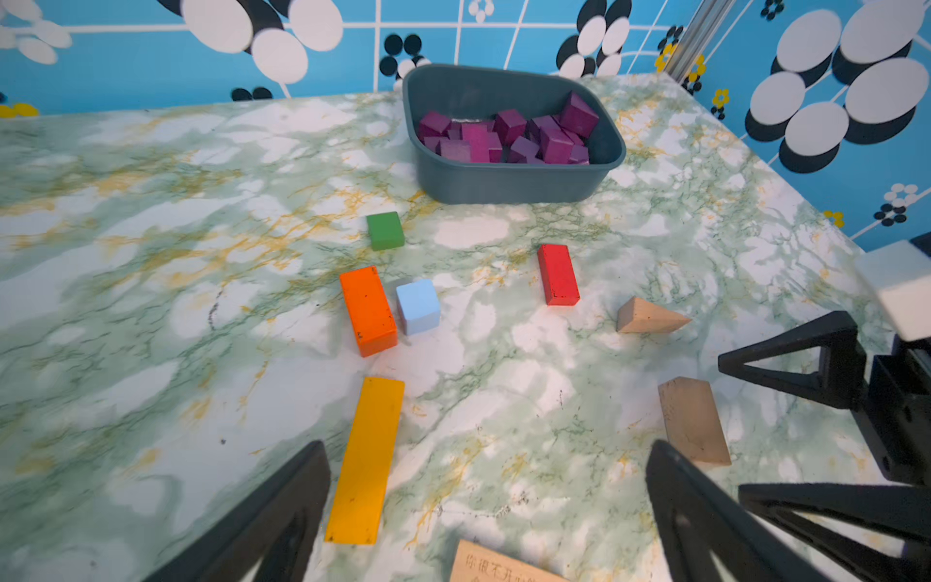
How far is the yellow bar at <365, 458> from the tool's pointing line, up or down, in the wrist camera image? Reply in plain English.

You need 11.0 centimeters down.

Lateral offset direction of the yellow bar at <365, 458> relative to the TCP: left or right? Reply in plain English.

Should be left.

I need the approach-axis distance from the fingertips to the yellow bar at <365, 458>. Reply in plain English.

About 7.7 centimeters along the axis.

